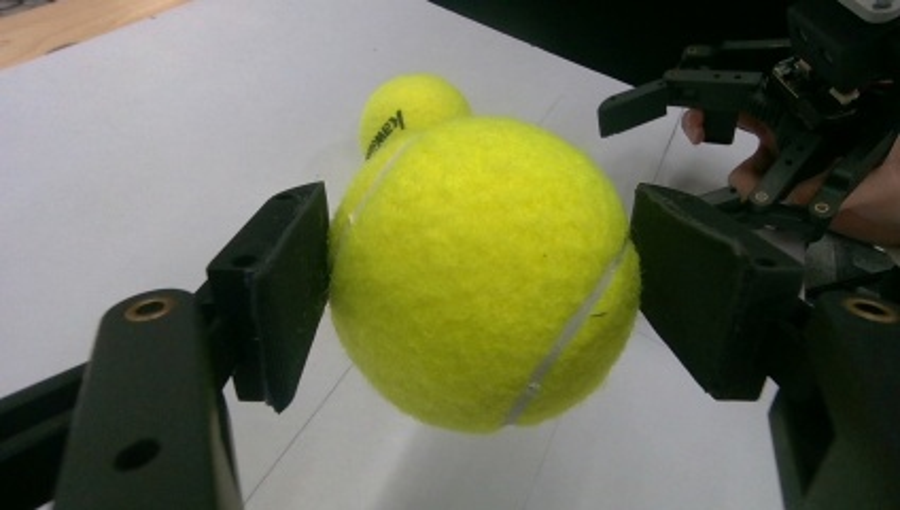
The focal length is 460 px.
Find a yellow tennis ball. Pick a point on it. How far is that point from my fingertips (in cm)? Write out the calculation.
Where the fingertips would meet: pixel (470, 235), depth ≈ 10.8 cm
Yellow tennis ball: pixel (485, 279), depth ≈ 8.7 cm
Ahead = object depth − fingertip depth = 8.7 − 10.8 = -2.1 cm
Right of the fingertips ≈ 0.2 cm
Down from the fingertips ≈ 0.9 cm
Distance = √(ahead² + right² + down²) = √((-2.1)² + 0.2² + 0.9²) = 2.3 cm
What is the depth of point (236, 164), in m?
0.27
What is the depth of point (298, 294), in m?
0.09
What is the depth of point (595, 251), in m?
0.09
